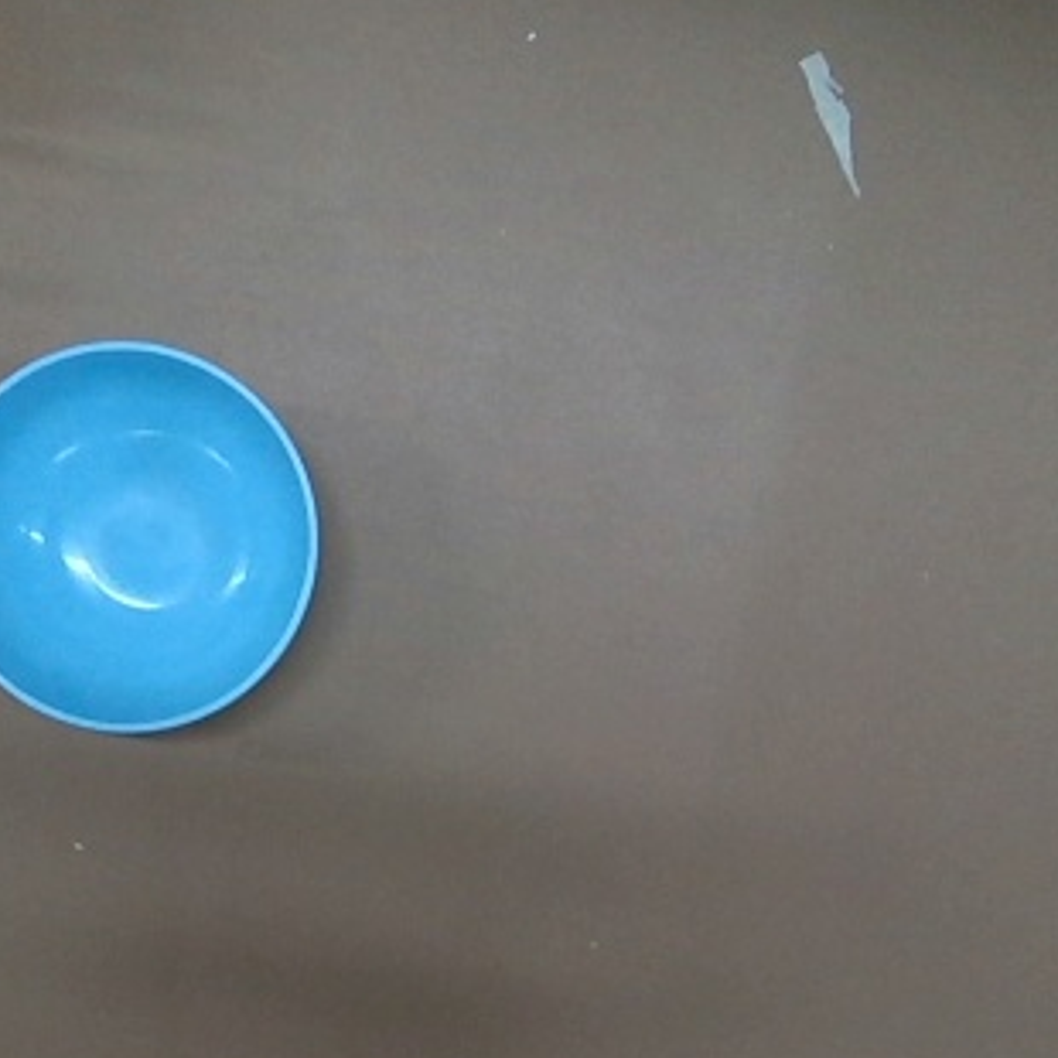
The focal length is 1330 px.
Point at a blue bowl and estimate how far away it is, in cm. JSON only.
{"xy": [124, 537], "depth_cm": 49.9}
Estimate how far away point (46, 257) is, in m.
0.502
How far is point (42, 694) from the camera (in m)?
0.472
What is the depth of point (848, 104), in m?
0.492
